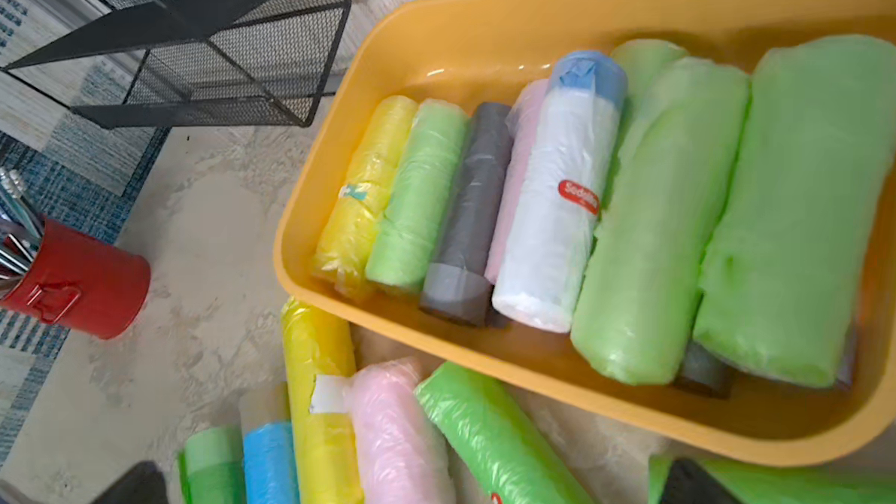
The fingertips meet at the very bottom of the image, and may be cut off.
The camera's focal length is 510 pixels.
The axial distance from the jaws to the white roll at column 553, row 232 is 0.167 metres.
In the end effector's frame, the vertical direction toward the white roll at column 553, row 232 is down.
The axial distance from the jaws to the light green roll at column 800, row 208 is 0.121 metres.
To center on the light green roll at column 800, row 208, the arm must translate right.
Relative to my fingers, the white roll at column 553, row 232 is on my right.
